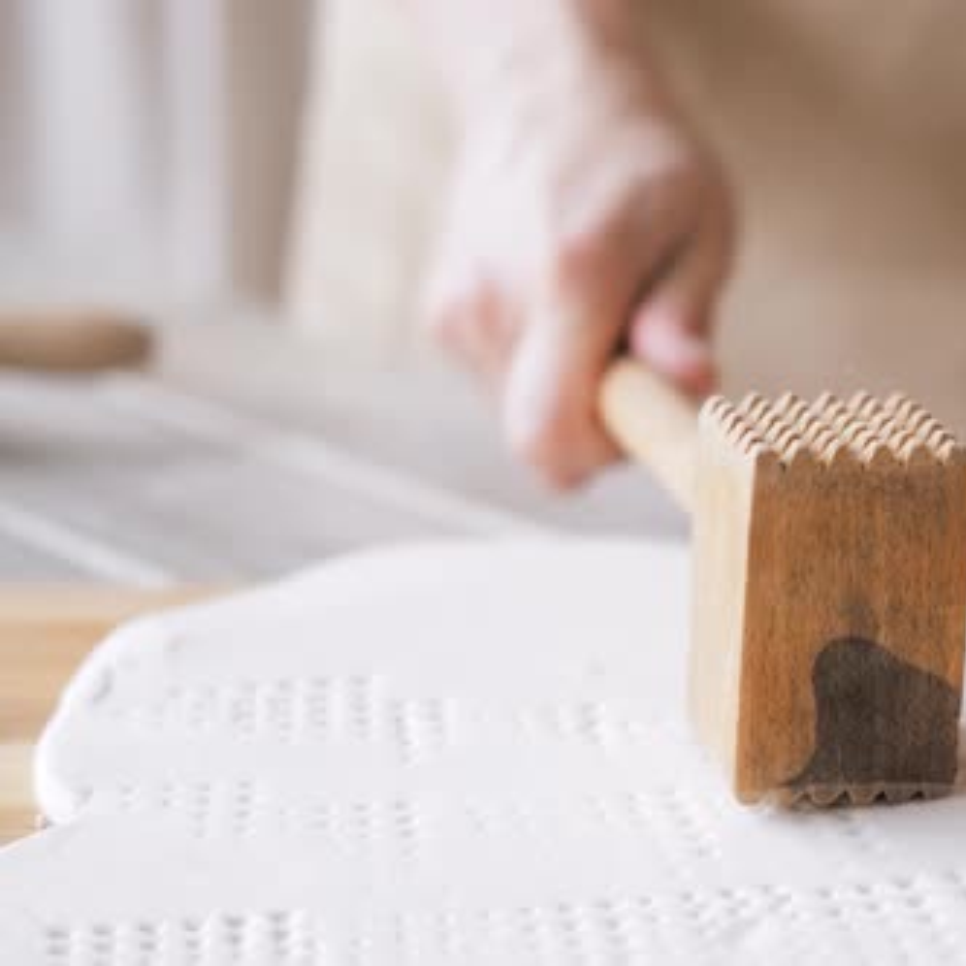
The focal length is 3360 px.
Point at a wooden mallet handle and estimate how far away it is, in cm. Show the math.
Location: (653, 426)
Edges: (615, 362), (691, 507)
Span in the image = √((691 - 615)² + (507 - 362)²) = 164 px
True span ≈ 3.8 cm
Distance = focal length · true span / span in the image = 3360 · 3.8 / 164 = 77.9 cm
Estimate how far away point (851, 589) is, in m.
0.64
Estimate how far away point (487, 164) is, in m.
0.88
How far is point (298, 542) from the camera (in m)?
0.89
